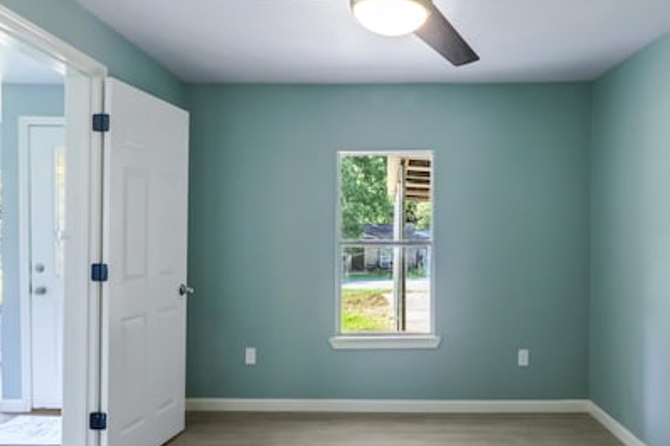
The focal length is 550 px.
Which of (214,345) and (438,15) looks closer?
(438,15)

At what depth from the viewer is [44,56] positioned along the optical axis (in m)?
2.73

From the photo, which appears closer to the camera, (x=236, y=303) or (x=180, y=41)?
(x=180, y=41)

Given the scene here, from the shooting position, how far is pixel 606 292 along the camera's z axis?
3.55m

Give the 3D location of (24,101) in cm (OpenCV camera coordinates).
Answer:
(-217, -85, 433)

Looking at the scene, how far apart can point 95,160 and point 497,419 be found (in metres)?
2.98

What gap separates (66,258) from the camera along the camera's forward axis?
117 inches

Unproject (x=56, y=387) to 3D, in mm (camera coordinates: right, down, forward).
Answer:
(-1980, 1204, 4237)

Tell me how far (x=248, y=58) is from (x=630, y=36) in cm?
224

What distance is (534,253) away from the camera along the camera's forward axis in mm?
3900

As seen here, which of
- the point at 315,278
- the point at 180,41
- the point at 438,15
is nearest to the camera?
the point at 438,15

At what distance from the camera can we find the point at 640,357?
3043 millimetres

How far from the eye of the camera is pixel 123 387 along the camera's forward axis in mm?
3087

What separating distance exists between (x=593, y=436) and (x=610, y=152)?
74.7 inches

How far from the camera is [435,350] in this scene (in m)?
3.97

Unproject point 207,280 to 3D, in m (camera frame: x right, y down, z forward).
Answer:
(-0.91, 0.43, 4.21)

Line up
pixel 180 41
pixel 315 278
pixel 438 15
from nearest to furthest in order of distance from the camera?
pixel 438 15 < pixel 180 41 < pixel 315 278

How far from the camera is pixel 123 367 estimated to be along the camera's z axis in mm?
3087

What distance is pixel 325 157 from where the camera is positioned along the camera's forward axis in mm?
4146

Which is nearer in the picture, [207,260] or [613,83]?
[613,83]

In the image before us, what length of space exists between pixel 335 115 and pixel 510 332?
6.75ft

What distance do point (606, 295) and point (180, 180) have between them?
115 inches

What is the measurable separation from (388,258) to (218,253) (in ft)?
4.11
